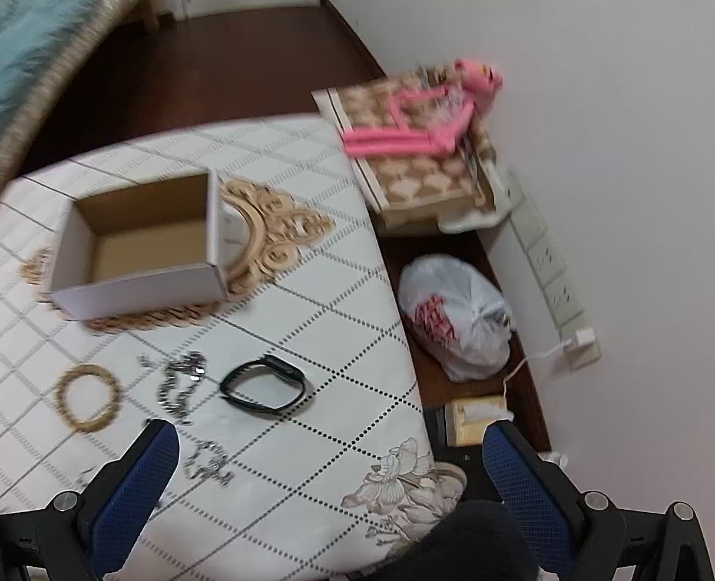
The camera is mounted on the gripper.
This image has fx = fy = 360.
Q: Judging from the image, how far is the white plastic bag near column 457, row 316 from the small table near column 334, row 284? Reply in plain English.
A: Best guess: 38 centimeters.
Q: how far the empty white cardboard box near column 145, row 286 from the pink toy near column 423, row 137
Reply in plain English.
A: That's roughly 75 centimeters.
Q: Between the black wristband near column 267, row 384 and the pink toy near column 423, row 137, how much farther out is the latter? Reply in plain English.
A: The gap is 52 centimeters.
